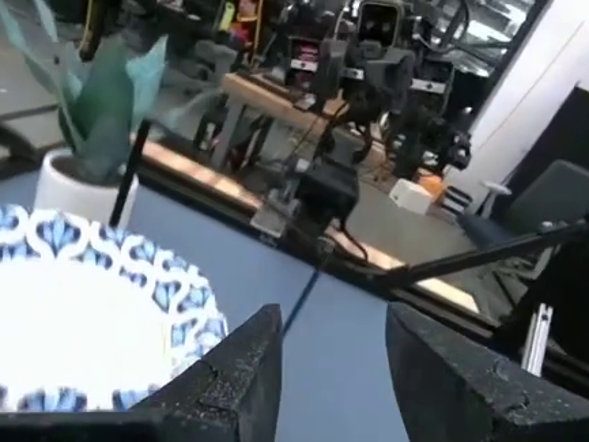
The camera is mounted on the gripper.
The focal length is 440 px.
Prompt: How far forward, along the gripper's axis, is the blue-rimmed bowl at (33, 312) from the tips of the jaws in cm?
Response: The blue-rimmed bowl is 15.3cm ahead.

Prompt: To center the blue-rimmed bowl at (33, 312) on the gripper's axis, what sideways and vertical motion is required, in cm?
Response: The gripper should go 17.9cm left and 7.9cm down.

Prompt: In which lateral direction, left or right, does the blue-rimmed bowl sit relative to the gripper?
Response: It's left for the blue-rimmed bowl.

